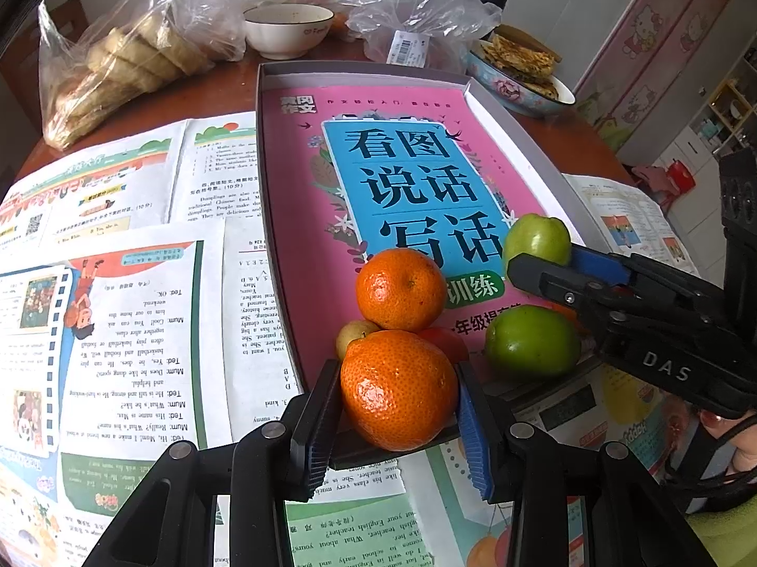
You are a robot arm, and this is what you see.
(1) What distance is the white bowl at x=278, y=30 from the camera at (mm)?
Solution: The depth of the white bowl at x=278, y=30 is 245 mm.
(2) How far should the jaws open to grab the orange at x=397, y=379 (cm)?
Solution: The physical width of the orange at x=397, y=379 comes out to 3.8 cm.
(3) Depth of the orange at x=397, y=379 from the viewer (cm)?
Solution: The orange at x=397, y=379 appears at a camera distance of 9.6 cm.
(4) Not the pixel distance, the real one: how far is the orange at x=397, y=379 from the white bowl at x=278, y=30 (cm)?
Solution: The direct distance between the orange at x=397, y=379 and the white bowl at x=278, y=30 works out to 36.1 cm.
